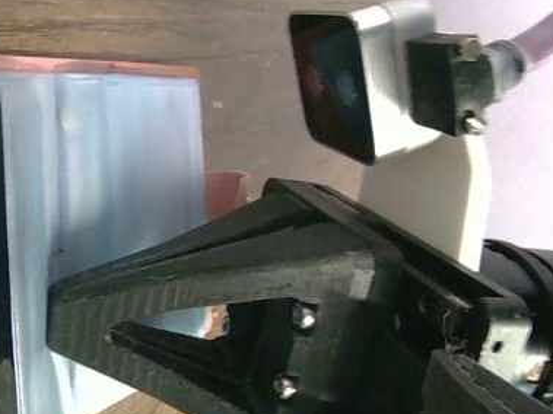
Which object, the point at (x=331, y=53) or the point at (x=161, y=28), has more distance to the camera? Looking at the point at (x=331, y=53) and the point at (x=161, y=28), the one further back is the point at (x=161, y=28).
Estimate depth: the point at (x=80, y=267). The point at (x=80, y=267) sits 15 cm from the camera.
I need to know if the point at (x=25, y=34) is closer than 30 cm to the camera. Yes
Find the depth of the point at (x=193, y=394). The point at (x=193, y=394) appears at a camera distance of 15 cm.
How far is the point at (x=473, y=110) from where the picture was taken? Seen from the camera, the point at (x=473, y=110) lies at a depth of 14 cm.
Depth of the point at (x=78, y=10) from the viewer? From the lens, the point at (x=78, y=10) is about 15 cm away.
